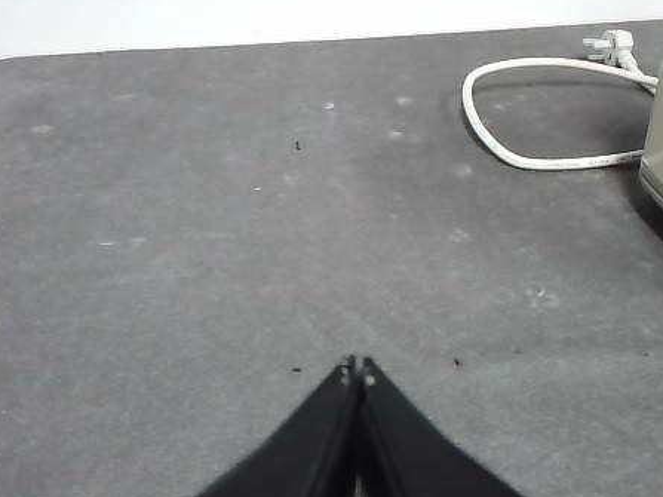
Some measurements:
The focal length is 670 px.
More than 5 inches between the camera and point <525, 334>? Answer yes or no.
Yes.
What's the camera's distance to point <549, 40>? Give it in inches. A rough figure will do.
28 inches.
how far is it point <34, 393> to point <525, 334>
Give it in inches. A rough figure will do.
9 inches.
